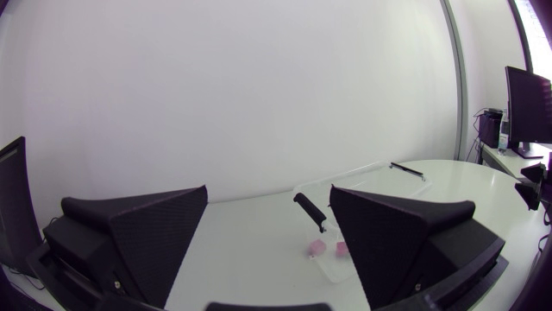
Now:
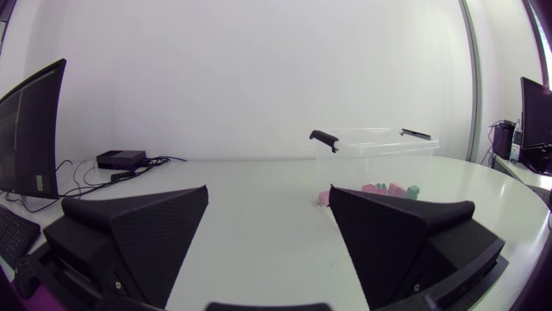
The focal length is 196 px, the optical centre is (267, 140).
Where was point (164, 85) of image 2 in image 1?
[131, 133]
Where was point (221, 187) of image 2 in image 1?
[209, 244]
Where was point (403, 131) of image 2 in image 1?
[392, 165]
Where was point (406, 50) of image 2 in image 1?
[386, 56]
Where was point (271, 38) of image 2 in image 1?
[237, 66]
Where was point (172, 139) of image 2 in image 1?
[150, 188]
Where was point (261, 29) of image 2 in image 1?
[226, 58]
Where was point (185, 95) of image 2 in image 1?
[155, 141]
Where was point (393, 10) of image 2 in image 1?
[369, 13]
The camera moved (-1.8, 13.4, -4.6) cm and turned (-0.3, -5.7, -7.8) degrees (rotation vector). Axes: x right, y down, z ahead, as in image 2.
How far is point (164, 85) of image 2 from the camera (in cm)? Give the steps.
Match in image 1: (131, 133)
Lens distortion: too large to triangulate
Depth by eye ≈ 73.1 cm
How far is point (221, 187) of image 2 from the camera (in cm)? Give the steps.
Match in image 1: (209, 244)
Lens distortion: too large to triangulate
Depth by eye ≈ 55.2 cm
